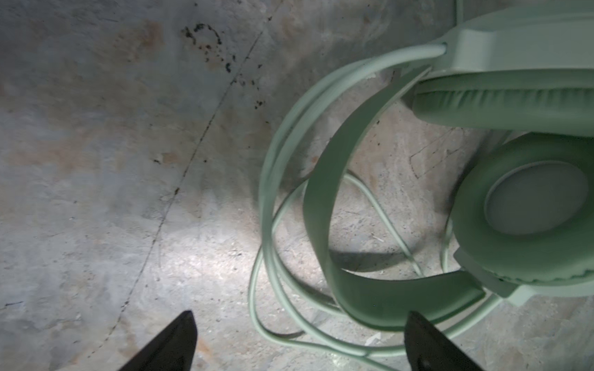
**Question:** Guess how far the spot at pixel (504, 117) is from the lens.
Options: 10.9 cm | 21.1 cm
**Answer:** 10.9 cm

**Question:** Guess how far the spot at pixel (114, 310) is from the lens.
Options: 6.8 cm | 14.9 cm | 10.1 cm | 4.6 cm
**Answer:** 14.9 cm

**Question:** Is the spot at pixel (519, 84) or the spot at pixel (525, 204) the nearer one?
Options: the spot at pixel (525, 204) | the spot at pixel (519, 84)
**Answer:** the spot at pixel (519, 84)

